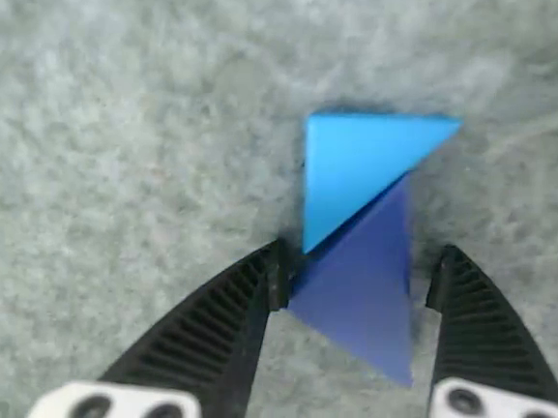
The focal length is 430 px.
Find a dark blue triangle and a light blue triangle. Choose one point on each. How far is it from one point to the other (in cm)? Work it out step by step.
Dark blue triangle: pixel (363, 293), depth ≈ 11.6 cm
Light blue triangle: pixel (358, 162), depth ≈ 10.2 cm
Gap in the image plane ≈ 3.4 cm
Depth gap = 11.6 − 10.2 = 1.4 cm
Straight-line distance = √(gap in the image plane² + depth gap²) = √(3.4² + 1.4²) = 3.7 cm
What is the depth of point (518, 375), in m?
0.08
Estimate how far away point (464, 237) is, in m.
0.12
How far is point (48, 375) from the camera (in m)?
0.13
